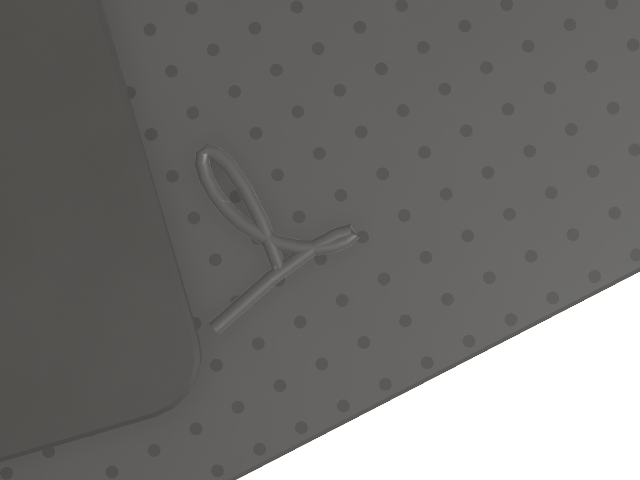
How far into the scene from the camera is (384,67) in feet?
1.479

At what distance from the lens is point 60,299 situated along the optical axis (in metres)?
0.440

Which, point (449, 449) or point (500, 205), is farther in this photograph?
point (449, 449)

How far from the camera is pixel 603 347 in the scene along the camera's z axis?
127.5 centimetres

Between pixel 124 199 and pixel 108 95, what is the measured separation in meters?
0.043

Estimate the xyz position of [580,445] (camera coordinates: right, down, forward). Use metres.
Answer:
(0.308, 0.243, 1.273)

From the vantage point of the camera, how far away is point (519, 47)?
1.480 ft

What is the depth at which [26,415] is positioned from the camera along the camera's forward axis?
0.439 m

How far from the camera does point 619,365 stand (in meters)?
1.274

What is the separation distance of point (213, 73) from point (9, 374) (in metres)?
0.150

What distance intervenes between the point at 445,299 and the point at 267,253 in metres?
0.077

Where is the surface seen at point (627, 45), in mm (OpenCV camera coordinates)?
(129, -82, 451)

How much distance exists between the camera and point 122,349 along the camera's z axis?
440 mm

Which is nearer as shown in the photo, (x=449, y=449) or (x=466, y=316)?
(x=466, y=316)

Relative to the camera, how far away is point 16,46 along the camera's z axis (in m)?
0.441

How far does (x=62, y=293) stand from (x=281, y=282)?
90mm

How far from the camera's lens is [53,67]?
0.441 meters

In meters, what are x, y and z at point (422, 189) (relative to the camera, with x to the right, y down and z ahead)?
(0.043, -0.021, 0.450)

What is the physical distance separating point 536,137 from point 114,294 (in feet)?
0.613

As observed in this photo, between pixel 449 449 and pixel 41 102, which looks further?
pixel 449 449

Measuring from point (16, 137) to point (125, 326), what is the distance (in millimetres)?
89
